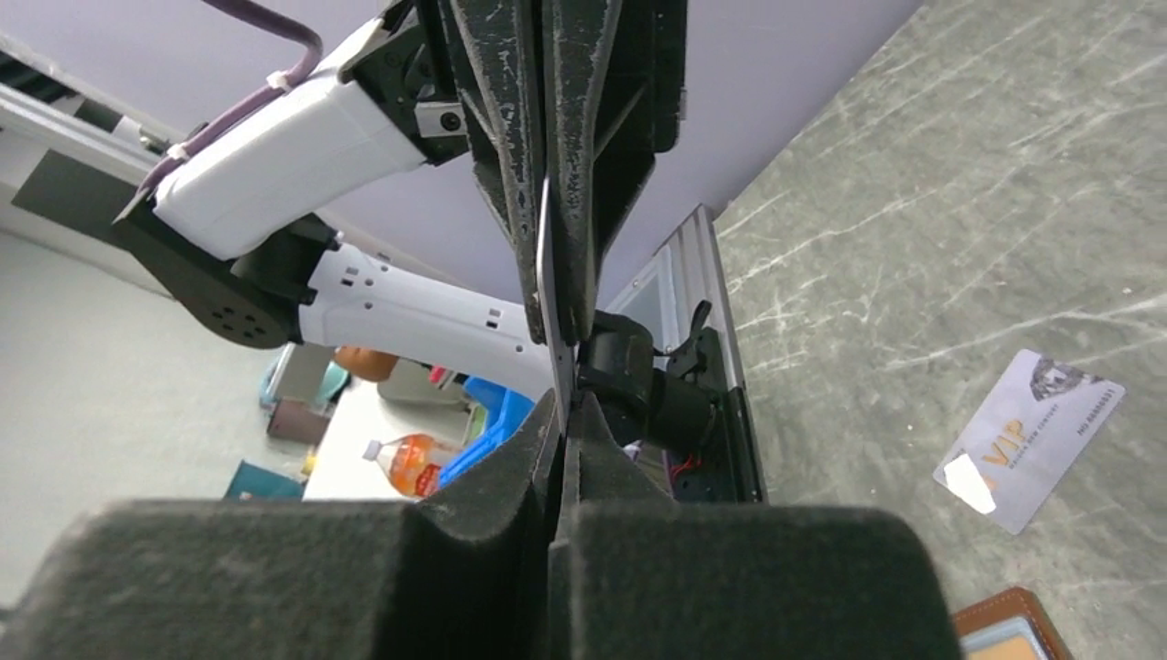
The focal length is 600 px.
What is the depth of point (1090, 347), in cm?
29.2
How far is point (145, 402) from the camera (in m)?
2.678
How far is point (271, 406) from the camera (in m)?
2.954
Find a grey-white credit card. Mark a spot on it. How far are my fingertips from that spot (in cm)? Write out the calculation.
Where the fingertips would meet: at (571, 402), depth ≈ 14.9 cm
Grey-white credit card: at (1039, 418), depth ≈ 29.8 cm
Forward = object depth - fingertip depth = 29.8 - 14.9 = 14.9 cm
Right of the fingertips ≈ 23.0 cm
Down from the fingertips ≈ 2.7 cm
Total distance = √(forward² + right² + down²) = √(14.9² + 23.0² + 2.7²) = 27.5 cm
